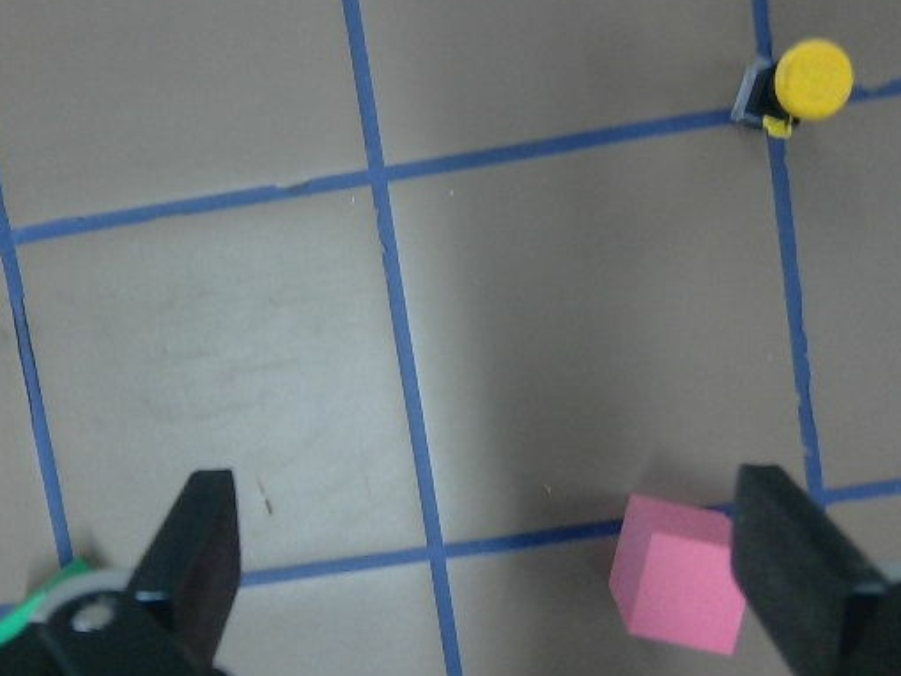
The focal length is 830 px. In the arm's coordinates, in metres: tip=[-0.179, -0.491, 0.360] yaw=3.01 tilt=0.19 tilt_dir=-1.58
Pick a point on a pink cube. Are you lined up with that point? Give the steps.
Pink cube: at (677, 591)
Spot straight below the gripper: (470, 337)
Offset right in the picture ≈ 0.113 m
Offset up in the picture ≈ -0.137 m
Picture right, in the arm's axes = (cos(yaw), sin(yaw)) = (cos(3.01), sin(3.01)) = (-0.991, 0.131)
Picture up, in the arm's axes = (-sin(yaw), cos(yaw)) = (-0.131, -0.991)
Move = offset right × picture right + offset up × picture up = 0.113 × (-0.991, 0.131) + (-0.137) × (-0.131, -0.991) = (-0.094, 0.151) m
Goal = tip + move = (-0.179, -0.491) + (-0.094, 0.151) = (-0.273, -0.340) m
Length of the move = √((-0.094)² + 0.151²) = 0.178 m
Lined up (within 0.02 m)? 0.178 ≥ 0.02, so no
